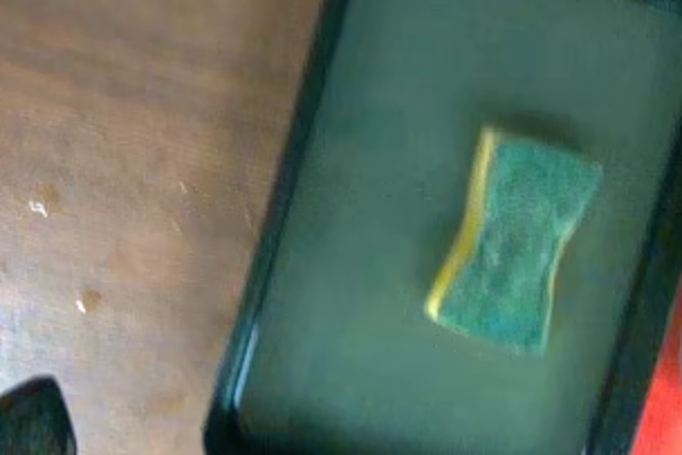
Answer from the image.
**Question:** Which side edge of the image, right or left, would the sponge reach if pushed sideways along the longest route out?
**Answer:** left

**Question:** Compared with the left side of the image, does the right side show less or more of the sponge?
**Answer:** more

